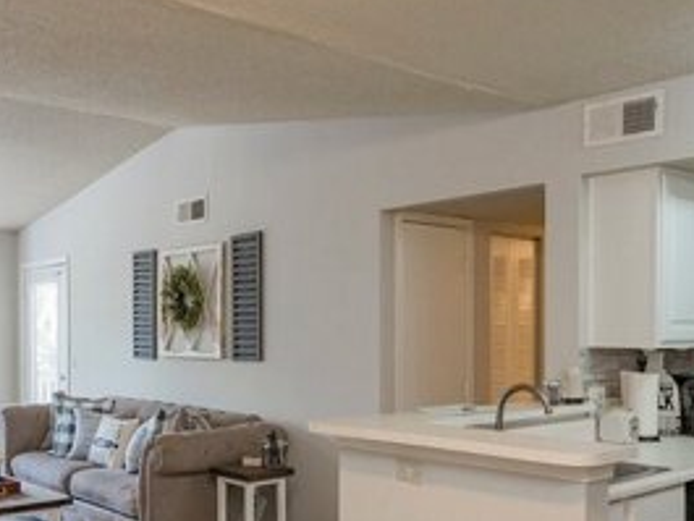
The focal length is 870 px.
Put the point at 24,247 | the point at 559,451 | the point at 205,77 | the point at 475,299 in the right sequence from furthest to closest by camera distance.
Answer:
the point at 24,247
the point at 475,299
the point at 205,77
the point at 559,451

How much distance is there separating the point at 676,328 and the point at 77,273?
16.0 ft

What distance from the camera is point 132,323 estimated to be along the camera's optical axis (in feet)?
21.3

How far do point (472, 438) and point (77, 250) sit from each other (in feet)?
17.6

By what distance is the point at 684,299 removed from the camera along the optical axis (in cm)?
402

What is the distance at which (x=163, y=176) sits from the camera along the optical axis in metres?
6.30

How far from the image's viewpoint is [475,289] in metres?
5.40

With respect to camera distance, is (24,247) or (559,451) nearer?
(559,451)

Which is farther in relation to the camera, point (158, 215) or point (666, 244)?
point (158, 215)

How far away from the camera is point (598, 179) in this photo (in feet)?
13.6

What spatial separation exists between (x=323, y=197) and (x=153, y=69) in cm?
175

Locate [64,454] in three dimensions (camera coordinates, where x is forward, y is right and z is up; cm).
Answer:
(579, -198, -135)

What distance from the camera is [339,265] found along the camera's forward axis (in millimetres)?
5076

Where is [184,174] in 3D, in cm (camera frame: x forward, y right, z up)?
(612, -115, 60)

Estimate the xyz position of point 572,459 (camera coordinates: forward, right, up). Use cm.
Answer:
(229, 56, -51)

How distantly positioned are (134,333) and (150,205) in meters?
0.97

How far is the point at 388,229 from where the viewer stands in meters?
4.92

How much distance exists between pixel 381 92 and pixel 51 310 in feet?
15.4

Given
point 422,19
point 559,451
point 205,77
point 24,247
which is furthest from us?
point 24,247

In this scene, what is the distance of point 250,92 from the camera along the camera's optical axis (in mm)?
4076

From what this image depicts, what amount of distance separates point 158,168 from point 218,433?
7.71 feet

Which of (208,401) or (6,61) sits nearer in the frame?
(6,61)

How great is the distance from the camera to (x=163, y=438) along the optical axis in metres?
4.60
